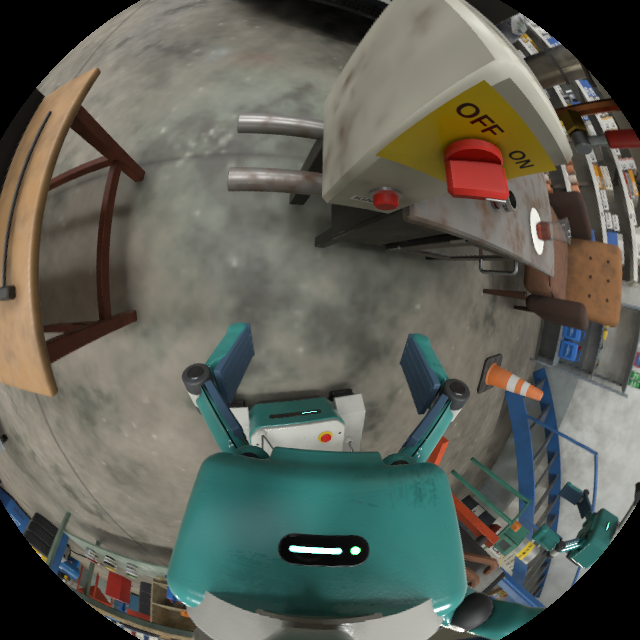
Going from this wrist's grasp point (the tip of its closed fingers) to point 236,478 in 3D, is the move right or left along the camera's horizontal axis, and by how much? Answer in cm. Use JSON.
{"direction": "left", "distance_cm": 2.6}

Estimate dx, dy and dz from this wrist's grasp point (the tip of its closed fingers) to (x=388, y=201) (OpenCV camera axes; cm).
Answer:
(5.4, -11.8, 3.1)

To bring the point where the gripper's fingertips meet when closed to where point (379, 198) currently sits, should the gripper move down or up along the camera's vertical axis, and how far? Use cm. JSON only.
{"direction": "up", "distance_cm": 12.1}

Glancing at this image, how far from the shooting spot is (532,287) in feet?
2.341

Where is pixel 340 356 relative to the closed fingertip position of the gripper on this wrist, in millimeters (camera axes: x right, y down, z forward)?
(72, 123, 692)

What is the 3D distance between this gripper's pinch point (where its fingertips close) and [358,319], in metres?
0.700

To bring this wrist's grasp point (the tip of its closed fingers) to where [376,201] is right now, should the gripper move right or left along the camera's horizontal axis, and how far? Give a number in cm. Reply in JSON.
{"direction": "right", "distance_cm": 4.5}

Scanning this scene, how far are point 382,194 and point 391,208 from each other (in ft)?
0.062

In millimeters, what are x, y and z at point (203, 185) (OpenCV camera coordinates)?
(-387, -446, 568)

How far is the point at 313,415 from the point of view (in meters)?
0.636

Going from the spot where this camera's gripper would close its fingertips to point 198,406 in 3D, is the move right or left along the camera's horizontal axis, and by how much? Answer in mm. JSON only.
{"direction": "left", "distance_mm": 61}

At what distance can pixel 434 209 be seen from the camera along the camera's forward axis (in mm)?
206

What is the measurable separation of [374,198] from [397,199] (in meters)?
0.021

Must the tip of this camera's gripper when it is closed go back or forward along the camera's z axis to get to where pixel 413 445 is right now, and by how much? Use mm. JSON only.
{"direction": "back", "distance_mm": 67}

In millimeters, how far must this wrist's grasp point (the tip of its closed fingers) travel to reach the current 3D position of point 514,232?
412

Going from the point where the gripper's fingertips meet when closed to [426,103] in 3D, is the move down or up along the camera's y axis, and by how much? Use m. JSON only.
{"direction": "up", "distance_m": 0.116}

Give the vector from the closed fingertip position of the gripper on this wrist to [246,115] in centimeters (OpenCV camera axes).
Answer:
(-13.6, -37.9, 12.2)

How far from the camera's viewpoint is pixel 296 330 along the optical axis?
759 millimetres

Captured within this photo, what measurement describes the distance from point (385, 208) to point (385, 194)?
0.059 feet

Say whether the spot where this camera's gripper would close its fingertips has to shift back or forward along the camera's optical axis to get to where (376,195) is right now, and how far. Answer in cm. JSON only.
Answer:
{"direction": "forward", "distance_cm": 3.5}
